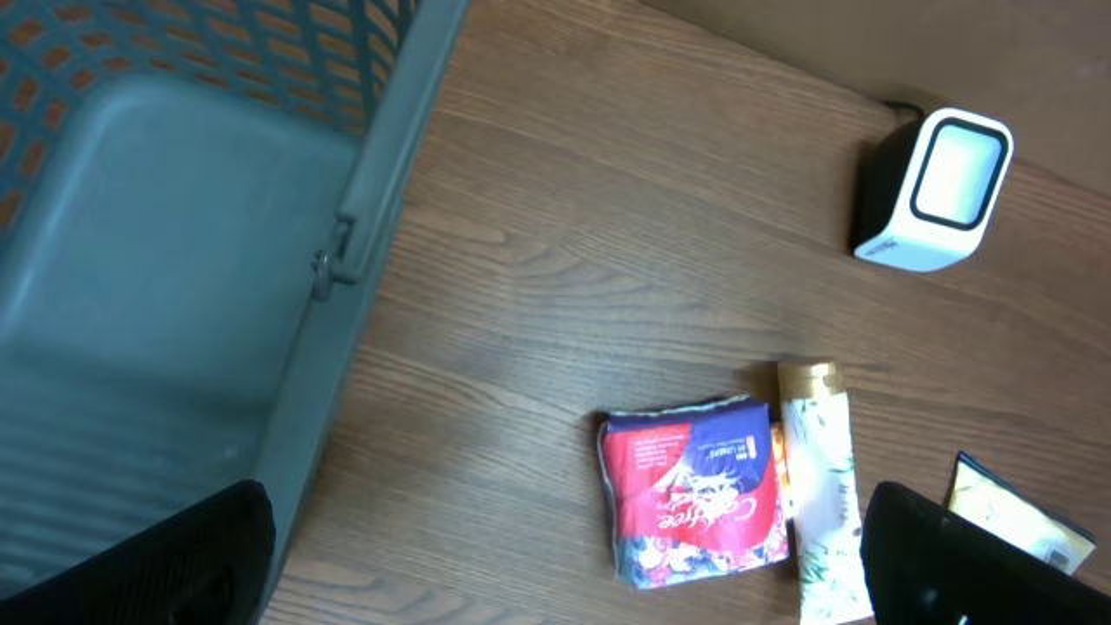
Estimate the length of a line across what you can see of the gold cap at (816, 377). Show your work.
Physical span ≈ 4.5 cm
Endpoints: (781, 381), (841, 375)
Span in the image = √((841 - 781)² + (381 - 375)²) = 60 px
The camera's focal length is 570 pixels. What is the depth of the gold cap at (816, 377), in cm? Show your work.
Depth = focal length × physical span / span in the image = 570 × 4.5 / 60 = 42.8 cm
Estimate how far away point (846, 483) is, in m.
0.42
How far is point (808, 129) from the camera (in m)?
0.54
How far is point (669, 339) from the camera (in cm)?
48.4
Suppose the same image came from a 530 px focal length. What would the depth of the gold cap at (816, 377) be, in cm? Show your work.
Depth = focal length × physical span / span in the image = 530 × 4.5 / 60 = 39.8 cm
